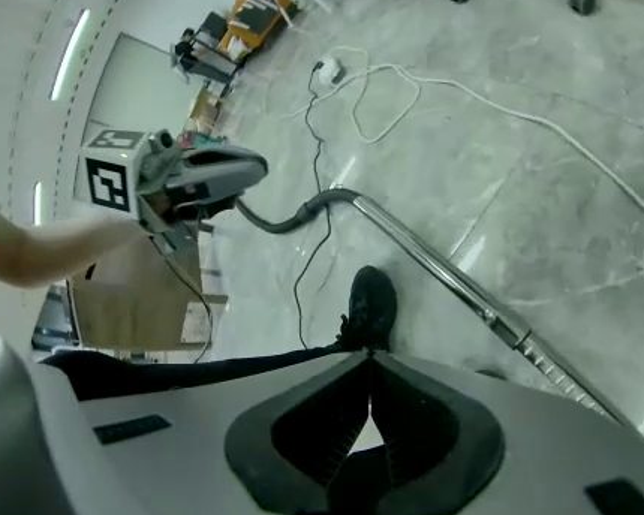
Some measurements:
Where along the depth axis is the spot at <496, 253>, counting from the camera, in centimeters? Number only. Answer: 30.1
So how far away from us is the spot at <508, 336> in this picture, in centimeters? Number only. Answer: 25.4
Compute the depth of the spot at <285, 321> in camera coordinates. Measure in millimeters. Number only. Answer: 737
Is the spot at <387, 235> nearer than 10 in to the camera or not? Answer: no
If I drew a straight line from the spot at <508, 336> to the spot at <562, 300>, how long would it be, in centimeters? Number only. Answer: 9.8
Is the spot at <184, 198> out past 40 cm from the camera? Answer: no
